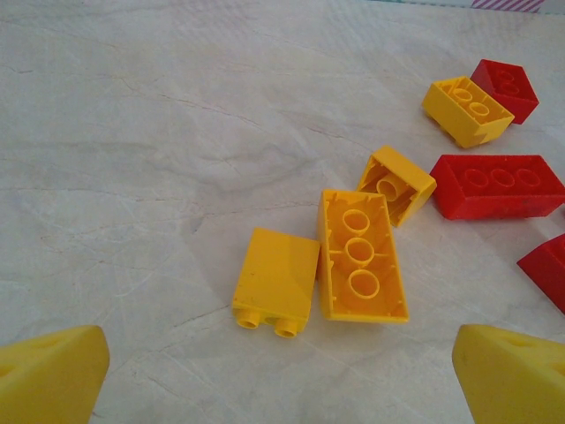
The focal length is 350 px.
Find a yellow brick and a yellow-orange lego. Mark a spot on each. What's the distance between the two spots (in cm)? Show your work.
Yellow brick: at (473, 118), depth ≈ 21.7 cm
Yellow-orange lego: at (362, 291), depth ≈ 14.6 cm
Gap in the image plane ≈ 12.8 cm
Depth gap = 21.7 − 14.6 = 7.1 cm
Distance = √(gap in the image plane² + depth gap²) = √(12.8² + 7.1²) = 14.6 cm
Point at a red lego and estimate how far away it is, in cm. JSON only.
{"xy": [505, 81], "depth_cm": 25.0}
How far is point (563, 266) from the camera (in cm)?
16.1
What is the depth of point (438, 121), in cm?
24.1
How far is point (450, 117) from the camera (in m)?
0.23
